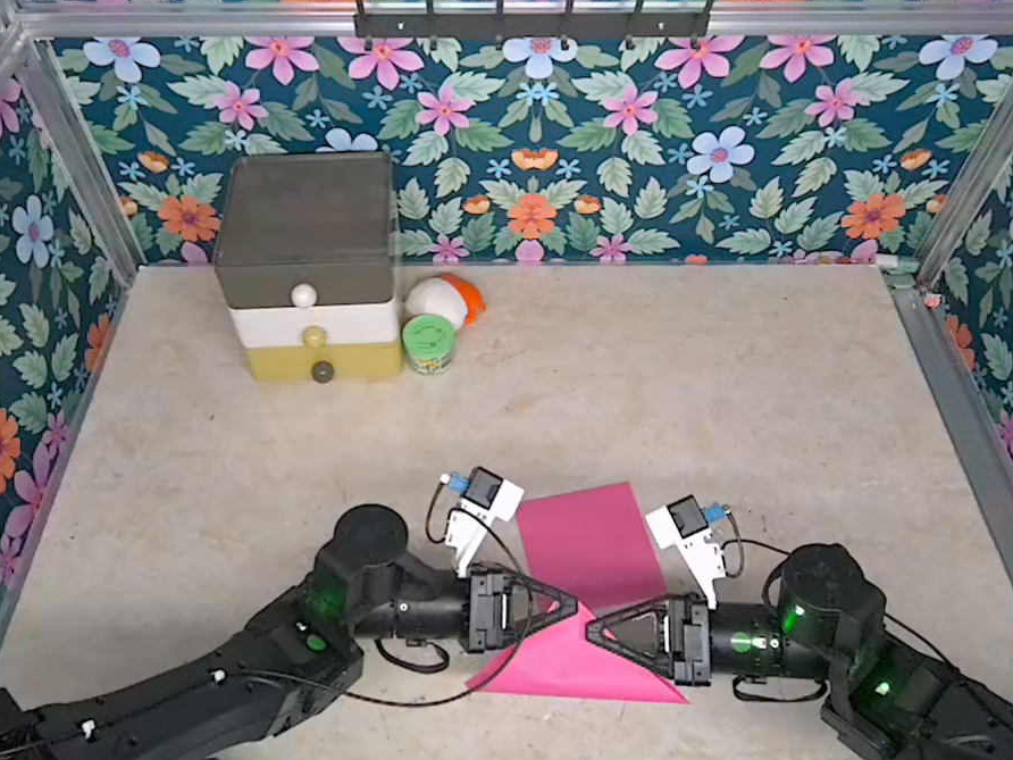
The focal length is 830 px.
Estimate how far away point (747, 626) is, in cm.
66.0
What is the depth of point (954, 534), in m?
0.962
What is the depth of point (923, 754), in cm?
57.8
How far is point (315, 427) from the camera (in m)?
1.055
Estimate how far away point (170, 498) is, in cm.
99.2
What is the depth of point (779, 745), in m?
0.819
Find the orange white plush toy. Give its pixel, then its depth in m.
(452, 297), 1.118 m
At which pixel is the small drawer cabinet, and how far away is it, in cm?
(303, 261), 94.9 cm
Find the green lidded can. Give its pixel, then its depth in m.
(432, 340), 1.076 m
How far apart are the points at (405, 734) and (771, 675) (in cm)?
37.4
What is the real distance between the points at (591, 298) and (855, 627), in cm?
67.8
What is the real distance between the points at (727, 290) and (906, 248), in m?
0.290
